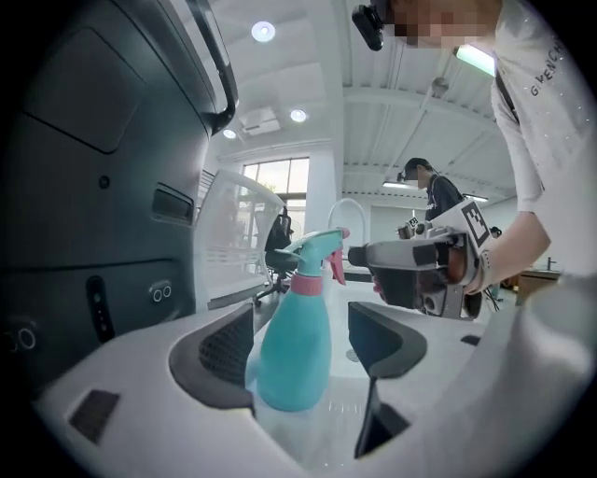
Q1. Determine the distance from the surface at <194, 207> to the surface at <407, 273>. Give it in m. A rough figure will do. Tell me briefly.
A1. It comes to 0.43 meters.

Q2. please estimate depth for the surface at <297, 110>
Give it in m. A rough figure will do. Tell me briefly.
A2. Estimated at 3.62 meters.

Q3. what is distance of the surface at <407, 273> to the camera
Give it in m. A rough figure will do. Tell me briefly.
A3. It's roughly 0.15 meters from the lens.

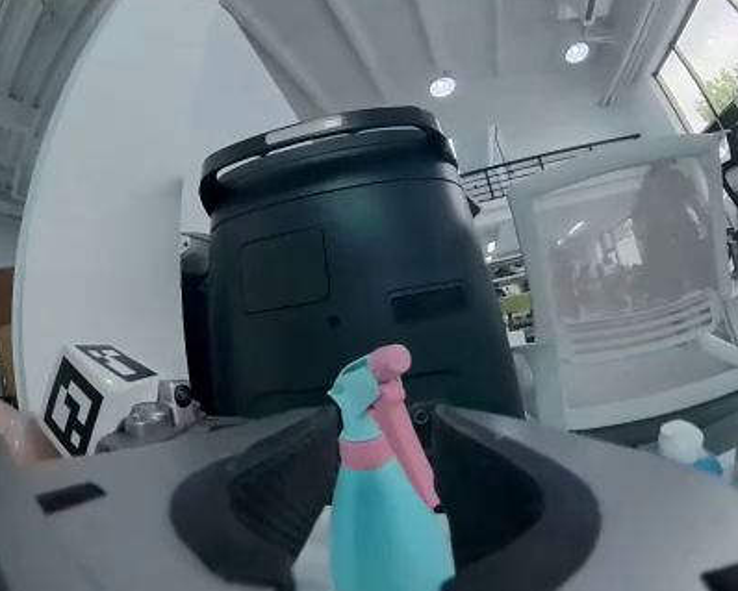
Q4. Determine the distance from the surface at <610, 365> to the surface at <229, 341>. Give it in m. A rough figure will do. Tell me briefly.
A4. It comes to 0.70 meters.

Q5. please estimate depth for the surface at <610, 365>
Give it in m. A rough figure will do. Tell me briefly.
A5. Estimated at 0.42 meters.

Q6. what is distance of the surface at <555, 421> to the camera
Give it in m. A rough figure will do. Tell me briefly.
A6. It's roughly 0.44 meters from the lens.

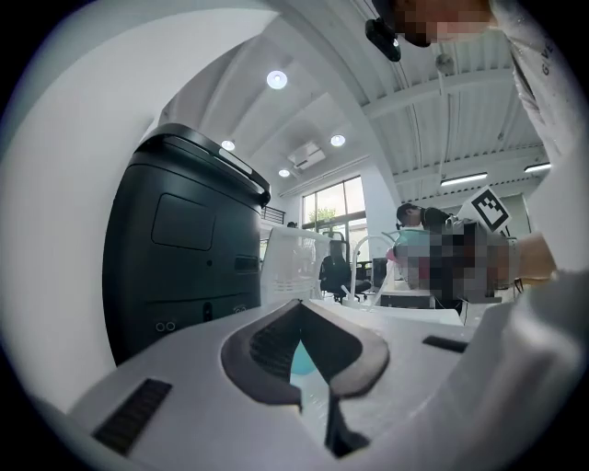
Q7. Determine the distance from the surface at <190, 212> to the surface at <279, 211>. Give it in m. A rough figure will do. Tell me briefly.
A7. It comes to 6.99 meters.

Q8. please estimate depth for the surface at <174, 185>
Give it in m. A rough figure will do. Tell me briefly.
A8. Estimated at 0.27 meters.

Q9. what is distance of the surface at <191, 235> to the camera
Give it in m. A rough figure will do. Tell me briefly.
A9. It's roughly 0.31 meters from the lens.

